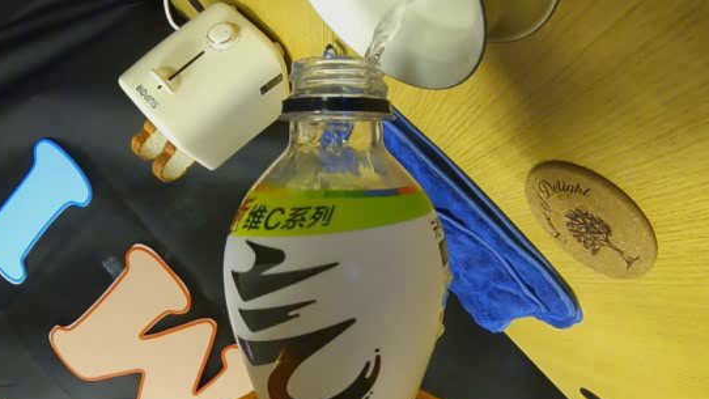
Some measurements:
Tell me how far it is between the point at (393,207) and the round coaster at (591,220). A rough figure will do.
I'd say 0.17 m.

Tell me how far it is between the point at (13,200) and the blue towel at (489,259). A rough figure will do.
I'd say 0.79 m.

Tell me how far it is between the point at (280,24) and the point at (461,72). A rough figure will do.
I'd say 0.33 m.

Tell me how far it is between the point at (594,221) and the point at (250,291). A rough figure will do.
I'd say 0.20 m.

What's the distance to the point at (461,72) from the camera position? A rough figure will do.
About 0.11 m.

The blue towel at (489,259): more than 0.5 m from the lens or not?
no

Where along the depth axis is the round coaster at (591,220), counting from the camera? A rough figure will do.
0.21 m.

